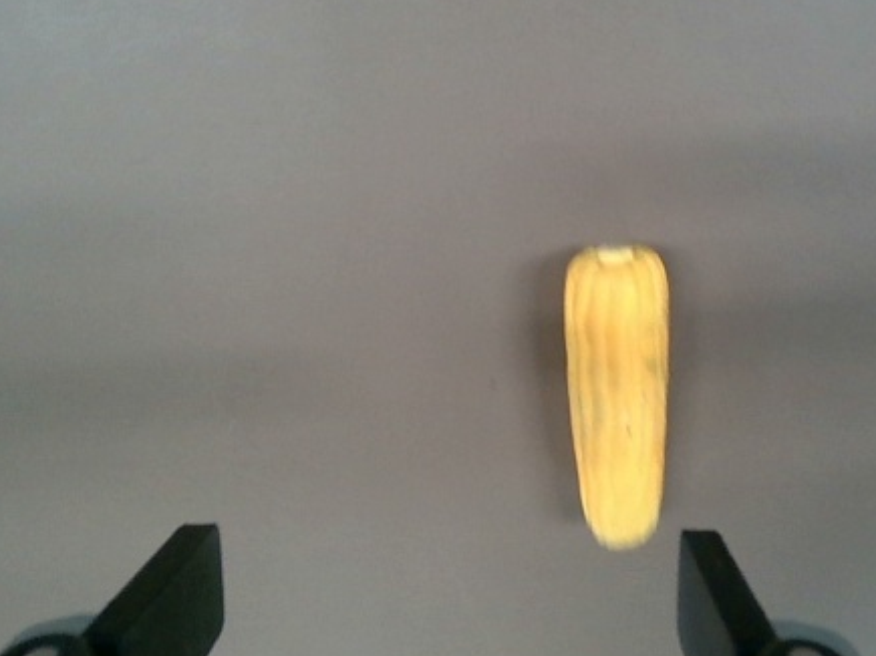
How much jaw opening does the corn seen at x=617, y=393 require?
Answer: Maybe 4.8 cm.
